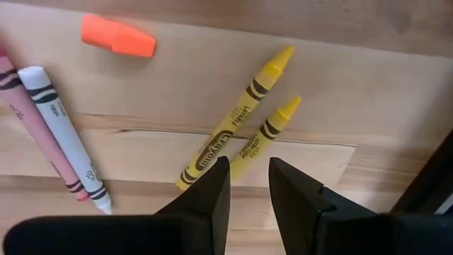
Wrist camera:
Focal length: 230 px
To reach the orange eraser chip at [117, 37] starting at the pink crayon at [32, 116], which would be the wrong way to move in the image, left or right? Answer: left
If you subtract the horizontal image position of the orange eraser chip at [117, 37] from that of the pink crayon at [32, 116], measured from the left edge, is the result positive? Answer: no
